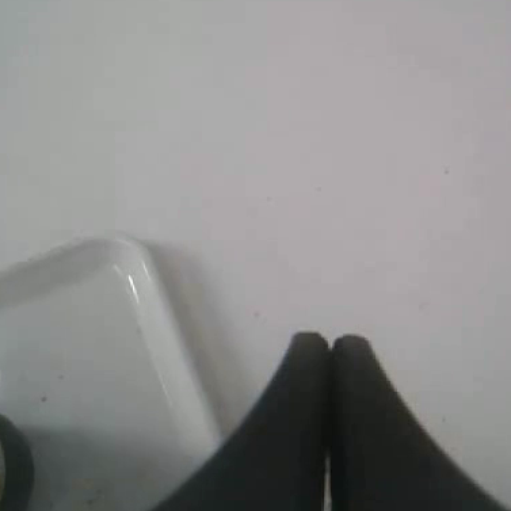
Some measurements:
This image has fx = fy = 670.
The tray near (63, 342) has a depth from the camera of 33.7 cm.
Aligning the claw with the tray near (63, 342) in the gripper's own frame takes 13.1 cm left and 10.7 cm down.
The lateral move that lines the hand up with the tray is 13.1 cm left.
